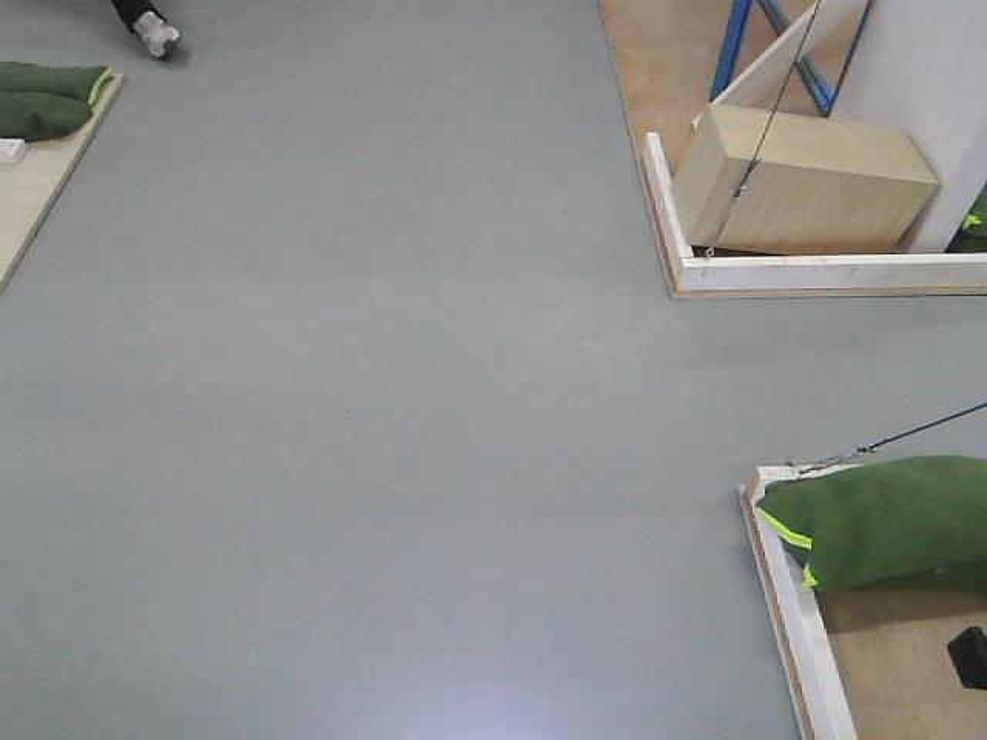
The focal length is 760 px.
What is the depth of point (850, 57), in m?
2.025
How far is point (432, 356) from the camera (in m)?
1.695
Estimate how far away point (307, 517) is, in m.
1.449
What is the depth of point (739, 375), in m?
1.650
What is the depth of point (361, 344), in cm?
171.3
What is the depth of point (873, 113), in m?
1.910
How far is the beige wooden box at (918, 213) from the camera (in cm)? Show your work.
True span ~ 18.5 cm
Endpoints: (896, 247), (939, 179)
Span in the image = sqrt((939 - 896)**2 + (247 - 179)**2) = 80 px
Distance from the camera = focal length * true span / span in the image = 760 * 18.5 / 80 = 175.8 cm
